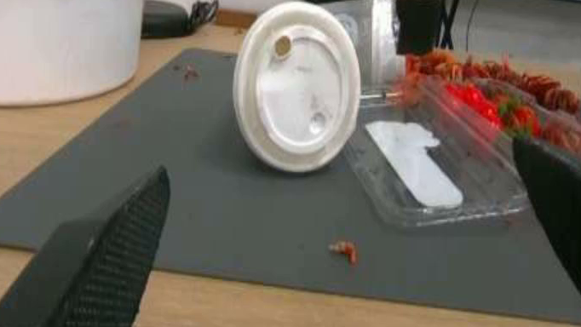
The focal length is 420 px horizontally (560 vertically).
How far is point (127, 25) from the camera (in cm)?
39.7
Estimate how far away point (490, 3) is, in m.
2.587
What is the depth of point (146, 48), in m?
0.553
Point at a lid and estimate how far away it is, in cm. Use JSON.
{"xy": [296, 80], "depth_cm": 28.0}
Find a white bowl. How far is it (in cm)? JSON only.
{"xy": [7, 23], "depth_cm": 31.9}
